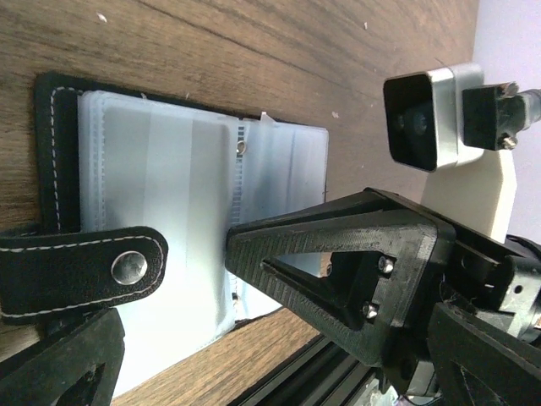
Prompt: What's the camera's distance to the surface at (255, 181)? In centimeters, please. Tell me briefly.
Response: The range from the camera to the surface at (255, 181) is 15.4 cm.

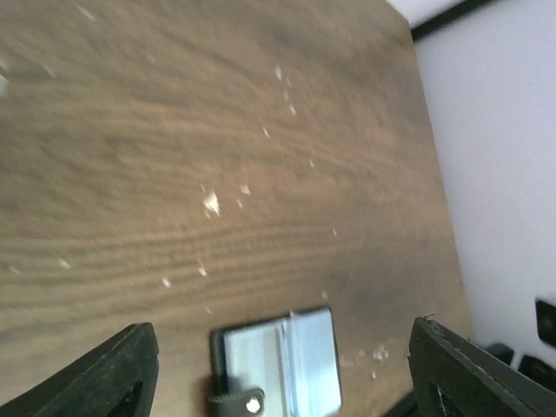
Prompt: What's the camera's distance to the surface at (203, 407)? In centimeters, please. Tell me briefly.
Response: The range from the camera to the surface at (203, 407) is 26.0 cm.

